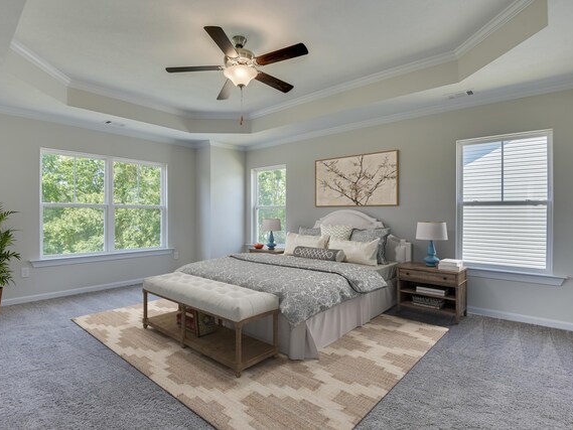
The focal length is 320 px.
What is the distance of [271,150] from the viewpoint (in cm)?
601

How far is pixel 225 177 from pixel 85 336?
3576 millimetres

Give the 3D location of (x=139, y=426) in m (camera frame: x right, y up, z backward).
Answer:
(-0.86, -1.23, -1.87)

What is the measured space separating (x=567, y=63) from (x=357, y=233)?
2.73 m

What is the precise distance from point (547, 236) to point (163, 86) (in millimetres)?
4774

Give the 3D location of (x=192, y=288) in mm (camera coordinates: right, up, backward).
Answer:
(-852, -667, -2921)

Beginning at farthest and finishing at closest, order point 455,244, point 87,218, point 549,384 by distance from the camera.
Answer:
1. point 87,218
2. point 455,244
3. point 549,384

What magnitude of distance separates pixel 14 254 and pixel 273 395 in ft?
12.4

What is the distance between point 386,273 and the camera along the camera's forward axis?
3887mm

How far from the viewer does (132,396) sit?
7.11ft

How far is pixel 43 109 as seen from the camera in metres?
4.12

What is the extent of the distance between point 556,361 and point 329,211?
3.19 meters

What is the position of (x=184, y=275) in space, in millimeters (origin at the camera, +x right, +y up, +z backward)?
(-1091, -646, -3440)

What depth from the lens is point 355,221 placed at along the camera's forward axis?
4808mm

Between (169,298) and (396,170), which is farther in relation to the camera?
(396,170)

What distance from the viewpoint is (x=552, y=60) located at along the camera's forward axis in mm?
2915

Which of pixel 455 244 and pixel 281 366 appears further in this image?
pixel 455 244

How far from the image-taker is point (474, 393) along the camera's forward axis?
2.24 m

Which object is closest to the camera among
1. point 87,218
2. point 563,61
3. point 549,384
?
point 549,384

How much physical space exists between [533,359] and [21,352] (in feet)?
14.4

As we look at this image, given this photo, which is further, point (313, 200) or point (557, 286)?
point (313, 200)

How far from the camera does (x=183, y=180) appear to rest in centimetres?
600

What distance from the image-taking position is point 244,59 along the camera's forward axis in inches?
110
